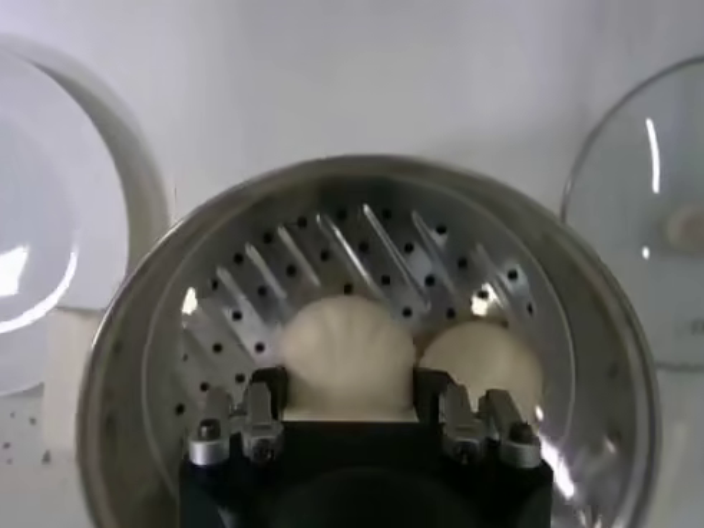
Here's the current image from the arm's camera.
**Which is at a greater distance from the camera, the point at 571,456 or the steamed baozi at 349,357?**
The point at 571,456.

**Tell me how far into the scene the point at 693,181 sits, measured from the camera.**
450 millimeters.

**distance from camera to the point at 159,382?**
298 millimeters.

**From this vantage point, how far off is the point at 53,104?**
388 millimeters.

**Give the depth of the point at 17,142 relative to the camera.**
402 millimeters.

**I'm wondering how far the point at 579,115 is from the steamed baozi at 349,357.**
351 millimeters.

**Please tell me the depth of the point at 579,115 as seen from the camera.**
438 millimeters.

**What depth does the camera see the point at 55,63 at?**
400 millimeters.

